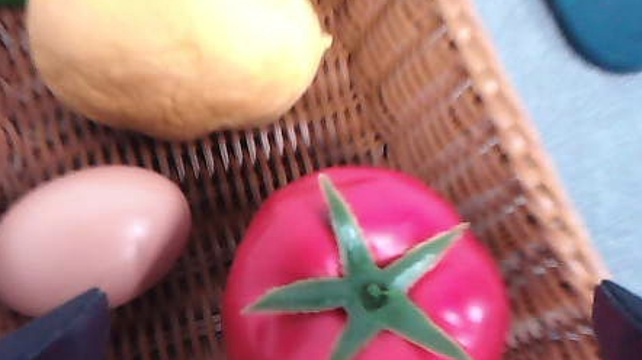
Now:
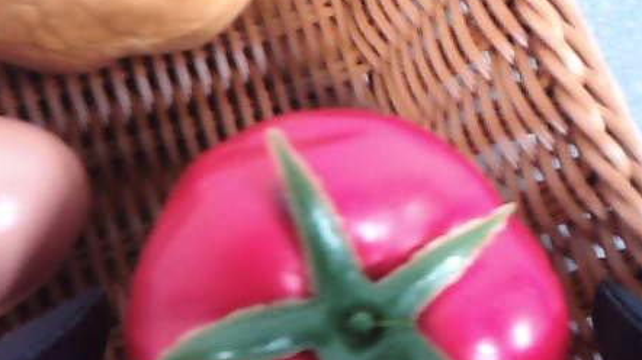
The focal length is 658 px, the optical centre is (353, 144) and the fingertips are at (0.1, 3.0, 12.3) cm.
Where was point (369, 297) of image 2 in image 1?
[378, 277]
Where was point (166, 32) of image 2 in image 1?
[248, 115]
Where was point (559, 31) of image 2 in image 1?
[510, 120]
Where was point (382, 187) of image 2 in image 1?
[388, 212]
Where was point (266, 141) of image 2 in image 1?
[317, 181]
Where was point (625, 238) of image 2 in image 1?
[554, 260]
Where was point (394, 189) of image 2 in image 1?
[395, 213]
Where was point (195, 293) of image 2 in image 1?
[272, 271]
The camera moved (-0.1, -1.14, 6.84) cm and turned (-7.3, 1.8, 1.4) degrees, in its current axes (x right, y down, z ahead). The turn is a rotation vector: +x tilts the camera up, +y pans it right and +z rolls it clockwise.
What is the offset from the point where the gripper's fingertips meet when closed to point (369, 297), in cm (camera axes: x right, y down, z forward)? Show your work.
Same point in image 1: (378, 277)
Lens distortion: small
Without the rotation = (378, 277) rotated by (7.3, -1.8, -1.4) degrees = (359, 191)
Shift in y = 191 - 297 = -106 px
Pixels from centre = 191 - 144 = 47 px
Depth = (focal length × move down - pixels from centre × move ahead) / shift = (658 × (-1.14) - 47 × 6.84) / (-106) = (-750.12 - 321.48) / (-106) = -1071.6 / (-106) = 10.1 cm
Right of the camera = (x - centre x) × depth / focal length = (369 - 353) × 10.1 / 658 = 0.2 cm
Down from the camera = (y - centre y) × depth / focal length = (297 - 144) × 10.1 / 658 = 2.3 cm
From the fingertips = (right, down, depth) - fingertips = (0.2, 2.3, 10.1) - (0.1, 3.0, 12.3) = (0.1, -0.7, -2.2) cm
Between the fingers? maybe
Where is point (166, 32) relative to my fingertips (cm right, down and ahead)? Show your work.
Same point in image 1: (248, 115)
Lens distortion: small
Without the rotation = (248, 115) rotated by (7.3, -1.8, -1.4) degrees = (223, 33)
Shift in x = 223 - 166 = 57 px
Pixels from centre = 223 - 353 = -130 px
Depth = (focal length × move right - pixels from centre × move ahead) / shift = (658 × (-0.1) - (-130) × 6.84) / 57 = (-65.8 - (-889.2)) / 57 = 823.4 / 57 = 14.4 cm
Right of the camera = (x - centre x) × depth / focal length = (166 - 353) × 14.4 / 658 = -4.1 cm
Down from the camera = (y - centre y) × depth / focal length = (32 - 144) × 14.4 / 658 = -2.5 cm
From the fingertips = (right, down, depth) - fingertips = (-4.1, -2.5, 14.4) - (0.1, 3.0, 12.3) = (-4.2, -5.5, 2.1) cm
Between the fingers? no
